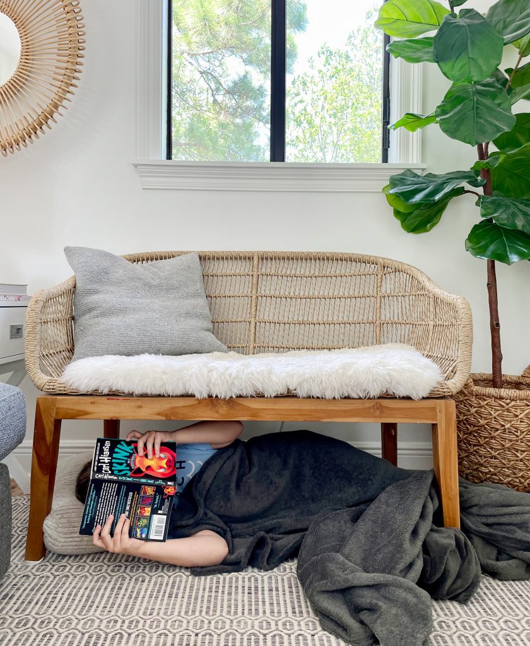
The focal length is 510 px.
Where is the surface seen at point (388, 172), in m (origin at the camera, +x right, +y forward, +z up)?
(0.46, 1.92, 0.56)

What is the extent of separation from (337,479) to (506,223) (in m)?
0.87

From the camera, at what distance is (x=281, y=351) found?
1.82 metres

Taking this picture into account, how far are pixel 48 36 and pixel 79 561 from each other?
1.77 m

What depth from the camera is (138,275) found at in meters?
1.63

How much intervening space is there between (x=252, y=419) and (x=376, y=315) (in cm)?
73

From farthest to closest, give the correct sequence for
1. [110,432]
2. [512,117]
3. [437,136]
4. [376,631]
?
[437,136]
[110,432]
[512,117]
[376,631]

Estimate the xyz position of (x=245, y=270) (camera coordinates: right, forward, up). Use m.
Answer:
(-0.07, 1.84, 0.19)

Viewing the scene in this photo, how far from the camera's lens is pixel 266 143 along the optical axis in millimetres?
2117

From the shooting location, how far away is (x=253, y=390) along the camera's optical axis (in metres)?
1.22

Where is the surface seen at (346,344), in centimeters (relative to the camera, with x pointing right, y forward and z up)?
(29, 182, -7)

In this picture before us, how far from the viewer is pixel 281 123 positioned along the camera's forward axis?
2102 mm

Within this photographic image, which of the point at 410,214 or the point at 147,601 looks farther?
the point at 410,214

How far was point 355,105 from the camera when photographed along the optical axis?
2.11 m

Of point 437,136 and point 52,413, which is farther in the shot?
point 437,136

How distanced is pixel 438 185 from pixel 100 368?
1.18 metres

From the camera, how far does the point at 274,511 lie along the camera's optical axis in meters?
1.30

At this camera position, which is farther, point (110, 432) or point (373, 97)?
point (373, 97)

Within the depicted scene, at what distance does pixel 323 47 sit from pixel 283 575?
195 centimetres

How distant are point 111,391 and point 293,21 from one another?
5.61ft

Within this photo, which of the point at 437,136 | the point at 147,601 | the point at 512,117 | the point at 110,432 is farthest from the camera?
the point at 437,136

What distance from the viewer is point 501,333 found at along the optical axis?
1.96 meters

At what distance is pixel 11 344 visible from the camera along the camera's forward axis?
64.7 inches
